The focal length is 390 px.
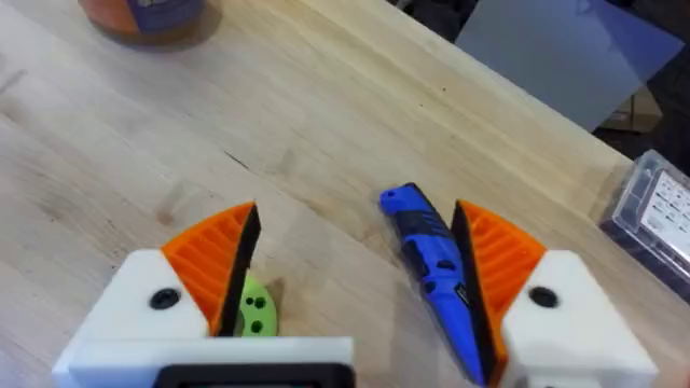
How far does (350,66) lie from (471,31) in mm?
1119

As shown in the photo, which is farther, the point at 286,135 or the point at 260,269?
the point at 286,135

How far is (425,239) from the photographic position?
368mm

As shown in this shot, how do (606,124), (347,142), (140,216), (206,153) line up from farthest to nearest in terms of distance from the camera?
(606,124), (347,142), (206,153), (140,216)

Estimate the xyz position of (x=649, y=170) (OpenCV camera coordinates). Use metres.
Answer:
(0.360, -0.021, 0.473)

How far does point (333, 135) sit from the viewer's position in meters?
0.433

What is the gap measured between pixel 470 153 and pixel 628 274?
224 mm

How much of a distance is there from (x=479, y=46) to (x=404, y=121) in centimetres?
115.6

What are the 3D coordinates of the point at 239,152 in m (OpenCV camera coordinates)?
(-0.111, -0.036, 0.399)

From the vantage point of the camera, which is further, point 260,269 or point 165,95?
point 165,95

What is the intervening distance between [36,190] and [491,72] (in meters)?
0.521

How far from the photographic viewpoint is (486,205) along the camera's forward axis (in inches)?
17.40

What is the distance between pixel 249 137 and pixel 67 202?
6.67 inches

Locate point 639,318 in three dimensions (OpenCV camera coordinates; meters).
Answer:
(0.316, 0.142, 0.429)

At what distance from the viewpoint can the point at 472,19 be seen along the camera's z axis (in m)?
1.378

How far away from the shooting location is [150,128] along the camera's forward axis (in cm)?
38.7

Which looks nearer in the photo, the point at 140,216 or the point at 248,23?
the point at 140,216

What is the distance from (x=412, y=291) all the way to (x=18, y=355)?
321 millimetres

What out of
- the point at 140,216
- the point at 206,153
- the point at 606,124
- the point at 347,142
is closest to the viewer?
the point at 140,216

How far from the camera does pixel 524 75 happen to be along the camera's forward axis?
1442 millimetres

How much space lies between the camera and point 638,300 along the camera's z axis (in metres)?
0.438

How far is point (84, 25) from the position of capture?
0.416 meters

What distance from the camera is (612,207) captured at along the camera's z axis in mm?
463
